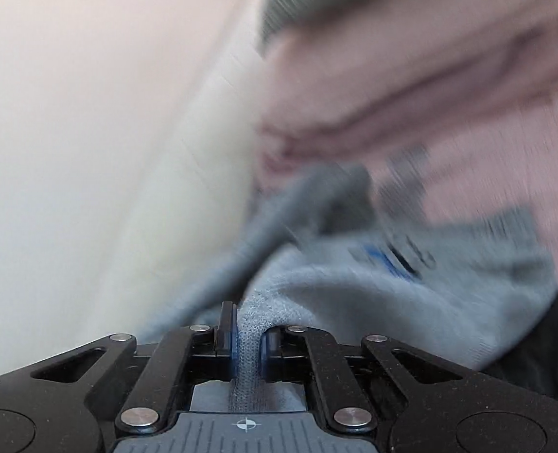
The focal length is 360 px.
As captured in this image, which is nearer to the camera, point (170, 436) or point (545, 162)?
point (170, 436)

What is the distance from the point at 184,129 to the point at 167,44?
407mm

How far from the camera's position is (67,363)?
0.234 ft

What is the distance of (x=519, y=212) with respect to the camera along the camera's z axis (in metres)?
0.252

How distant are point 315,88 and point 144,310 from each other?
1.609 feet

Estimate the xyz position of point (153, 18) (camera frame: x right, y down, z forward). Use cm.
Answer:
(-37.3, -64.5, 93.8)

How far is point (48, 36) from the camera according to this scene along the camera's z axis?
0.736m

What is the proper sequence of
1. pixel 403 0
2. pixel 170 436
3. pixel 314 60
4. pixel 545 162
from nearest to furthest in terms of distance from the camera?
1. pixel 170 436
2. pixel 545 162
3. pixel 403 0
4. pixel 314 60

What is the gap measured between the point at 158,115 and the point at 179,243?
0.410 meters

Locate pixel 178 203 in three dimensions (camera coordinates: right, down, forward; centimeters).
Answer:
(-19.9, -4.6, 70.2)

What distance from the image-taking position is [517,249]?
21.6cm

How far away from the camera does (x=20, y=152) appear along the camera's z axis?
68.7cm

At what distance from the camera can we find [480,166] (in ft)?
1.014

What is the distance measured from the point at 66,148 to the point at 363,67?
0.711 meters

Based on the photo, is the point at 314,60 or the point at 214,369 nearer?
the point at 214,369

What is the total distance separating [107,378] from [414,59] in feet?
1.308

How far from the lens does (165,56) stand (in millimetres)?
940

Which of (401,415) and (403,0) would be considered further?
(403,0)

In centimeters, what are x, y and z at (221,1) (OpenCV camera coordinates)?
(-18.3, -78.7, 107.8)

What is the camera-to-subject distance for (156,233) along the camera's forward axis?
683 millimetres

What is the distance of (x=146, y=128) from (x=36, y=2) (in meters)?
0.535

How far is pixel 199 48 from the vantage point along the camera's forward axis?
982mm

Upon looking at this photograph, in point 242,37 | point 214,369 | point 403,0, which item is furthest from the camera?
point 242,37
